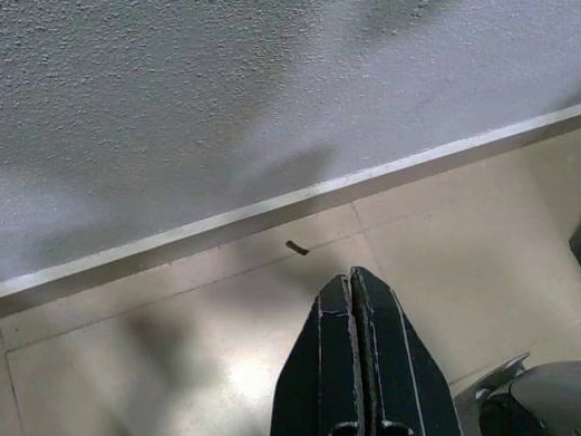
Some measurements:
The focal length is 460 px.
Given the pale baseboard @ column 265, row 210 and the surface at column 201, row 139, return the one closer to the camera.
The surface at column 201, row 139 is closer.
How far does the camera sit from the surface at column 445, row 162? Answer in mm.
Roughly 788 mm from the viewpoint.
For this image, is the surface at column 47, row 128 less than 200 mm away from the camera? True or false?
False.
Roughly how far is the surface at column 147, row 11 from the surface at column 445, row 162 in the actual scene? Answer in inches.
Close to 25.3 in.
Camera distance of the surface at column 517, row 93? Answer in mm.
614 mm.
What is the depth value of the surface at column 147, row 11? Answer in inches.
It's roughly 9.7 in from the lens.
